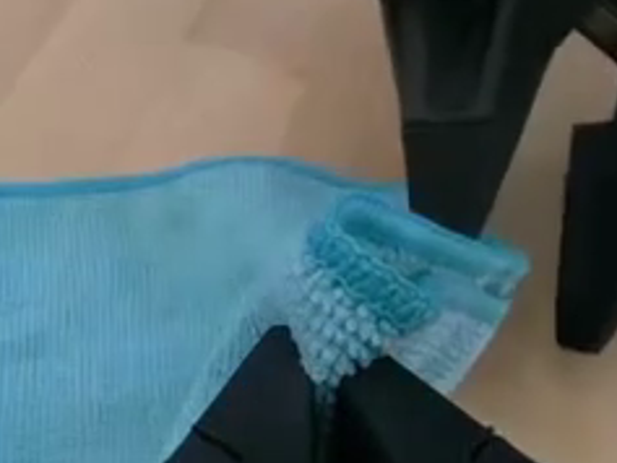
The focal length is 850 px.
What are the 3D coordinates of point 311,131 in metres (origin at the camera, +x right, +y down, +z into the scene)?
(0.000, -0.034, 0.285)

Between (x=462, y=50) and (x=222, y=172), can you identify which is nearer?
(x=462, y=50)

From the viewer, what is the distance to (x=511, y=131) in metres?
0.199

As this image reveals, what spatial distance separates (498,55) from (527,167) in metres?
0.097

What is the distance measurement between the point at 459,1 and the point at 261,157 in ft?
0.289

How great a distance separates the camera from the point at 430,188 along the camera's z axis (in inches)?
8.08

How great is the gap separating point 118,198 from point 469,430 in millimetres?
188

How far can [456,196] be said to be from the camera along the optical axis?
0.200 meters

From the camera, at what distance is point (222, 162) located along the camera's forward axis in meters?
0.265

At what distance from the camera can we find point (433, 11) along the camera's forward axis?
0.210 meters

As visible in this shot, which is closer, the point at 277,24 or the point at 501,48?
the point at 501,48

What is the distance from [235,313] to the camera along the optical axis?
22.6 centimetres

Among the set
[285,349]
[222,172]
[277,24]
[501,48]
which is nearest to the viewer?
[285,349]

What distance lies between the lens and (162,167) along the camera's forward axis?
263mm

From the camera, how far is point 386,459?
7.1 cm

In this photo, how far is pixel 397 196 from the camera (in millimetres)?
261

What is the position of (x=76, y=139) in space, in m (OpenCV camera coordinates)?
(-0.075, -0.030, 0.266)

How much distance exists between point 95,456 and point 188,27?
176mm

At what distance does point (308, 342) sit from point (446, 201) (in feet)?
0.362

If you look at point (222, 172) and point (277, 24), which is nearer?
point (222, 172)

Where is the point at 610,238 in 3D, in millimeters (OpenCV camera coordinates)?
(80, 2, 234)

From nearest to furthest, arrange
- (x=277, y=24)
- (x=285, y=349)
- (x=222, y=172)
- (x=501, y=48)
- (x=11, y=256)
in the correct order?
(x=285, y=349)
(x=501, y=48)
(x=11, y=256)
(x=222, y=172)
(x=277, y=24)

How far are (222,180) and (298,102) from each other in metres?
0.050
